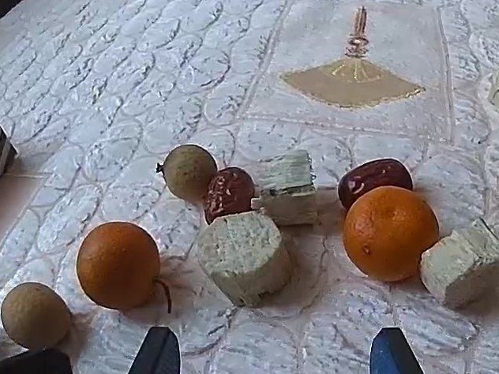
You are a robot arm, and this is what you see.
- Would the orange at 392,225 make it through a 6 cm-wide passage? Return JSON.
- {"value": true}
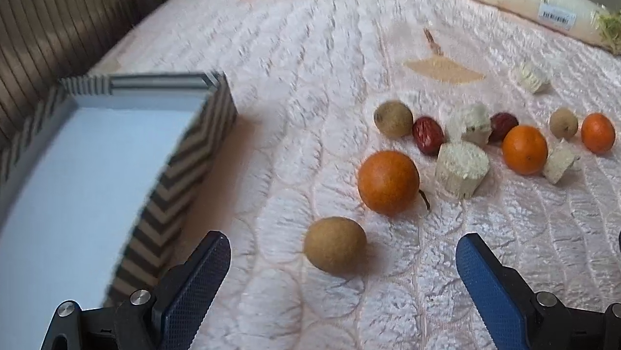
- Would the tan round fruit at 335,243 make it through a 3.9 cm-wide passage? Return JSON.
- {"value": true}
